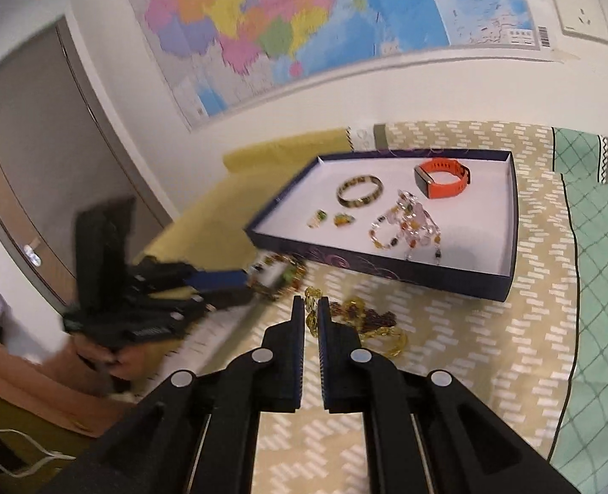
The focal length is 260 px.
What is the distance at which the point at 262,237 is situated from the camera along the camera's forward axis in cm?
30.9

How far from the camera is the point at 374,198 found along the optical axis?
307mm

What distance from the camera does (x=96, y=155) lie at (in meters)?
1.04

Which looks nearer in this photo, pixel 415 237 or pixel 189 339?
pixel 415 237

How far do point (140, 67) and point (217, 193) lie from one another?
2.172ft

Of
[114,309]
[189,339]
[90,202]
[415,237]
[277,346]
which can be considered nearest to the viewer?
[277,346]

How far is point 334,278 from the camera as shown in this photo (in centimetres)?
25.1

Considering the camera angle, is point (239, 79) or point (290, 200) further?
point (239, 79)

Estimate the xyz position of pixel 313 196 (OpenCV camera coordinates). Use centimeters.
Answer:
(1.4, -7.3, 37.5)

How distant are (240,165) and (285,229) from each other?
40.0 centimetres

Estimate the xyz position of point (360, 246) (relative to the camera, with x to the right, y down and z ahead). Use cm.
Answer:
(5.8, -0.1, 26.6)

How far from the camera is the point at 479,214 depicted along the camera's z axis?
0.724 feet

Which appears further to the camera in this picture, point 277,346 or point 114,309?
point 114,309

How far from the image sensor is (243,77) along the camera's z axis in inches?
18.86

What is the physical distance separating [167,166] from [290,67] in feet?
3.08

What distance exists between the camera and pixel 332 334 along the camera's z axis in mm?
87

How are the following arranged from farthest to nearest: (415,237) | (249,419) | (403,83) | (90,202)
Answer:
1. (90,202)
2. (403,83)
3. (415,237)
4. (249,419)

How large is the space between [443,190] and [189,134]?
2.720 feet

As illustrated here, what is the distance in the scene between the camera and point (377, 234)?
0.27 metres

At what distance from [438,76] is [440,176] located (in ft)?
0.52

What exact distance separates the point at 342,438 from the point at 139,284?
0.22 metres

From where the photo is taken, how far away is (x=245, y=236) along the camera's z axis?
38.0 centimetres

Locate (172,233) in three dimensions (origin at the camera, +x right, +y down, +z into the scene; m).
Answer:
(-0.290, -0.029, 0.522)
